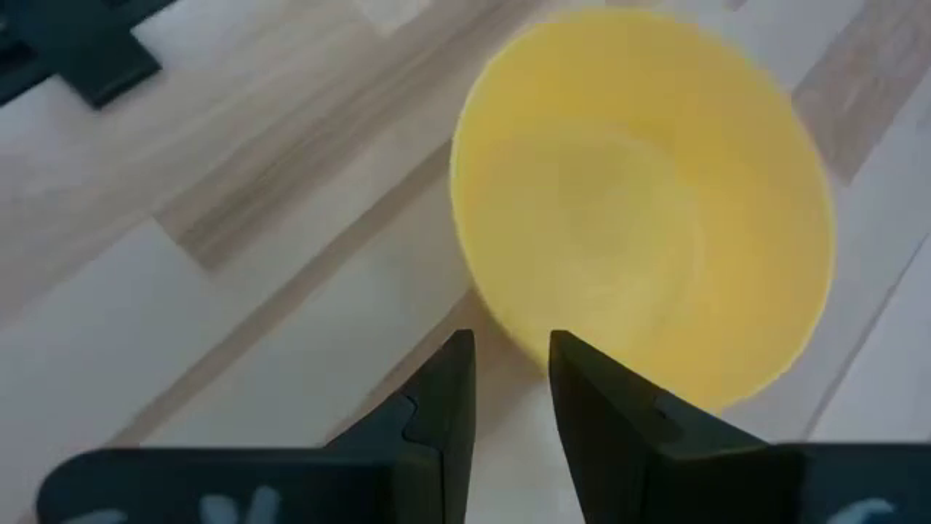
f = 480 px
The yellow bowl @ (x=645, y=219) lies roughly 93 millimetres from the fingertips.
